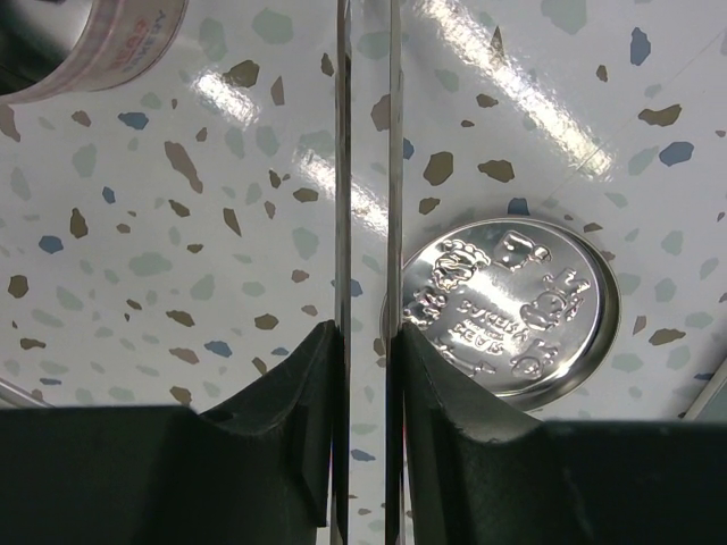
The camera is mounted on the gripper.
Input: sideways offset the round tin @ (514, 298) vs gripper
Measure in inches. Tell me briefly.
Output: Probably 3.4 in right.
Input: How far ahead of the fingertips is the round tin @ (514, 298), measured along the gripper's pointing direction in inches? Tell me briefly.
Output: 3.2 in or so.
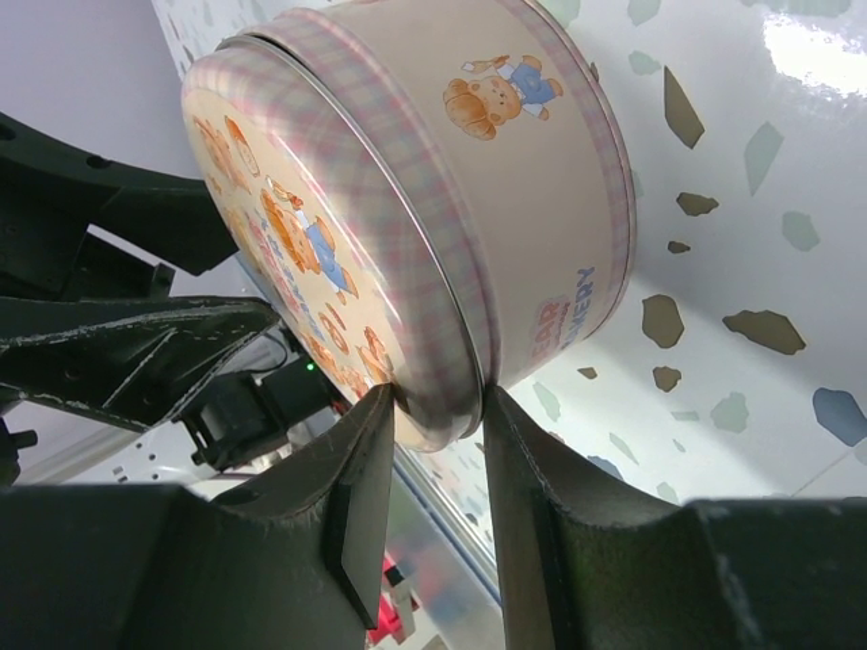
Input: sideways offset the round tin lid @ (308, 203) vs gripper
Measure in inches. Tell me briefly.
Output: Probably 1.1 in left.
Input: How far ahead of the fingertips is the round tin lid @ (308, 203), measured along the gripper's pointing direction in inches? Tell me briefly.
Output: 0.6 in or so.
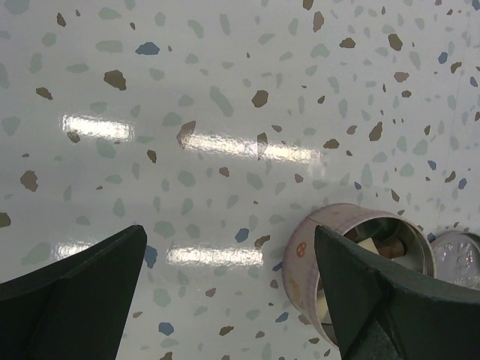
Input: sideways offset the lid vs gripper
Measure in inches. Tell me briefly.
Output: Probably 11.0 in right.
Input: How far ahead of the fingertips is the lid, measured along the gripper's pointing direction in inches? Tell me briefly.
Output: 4.0 in or so.
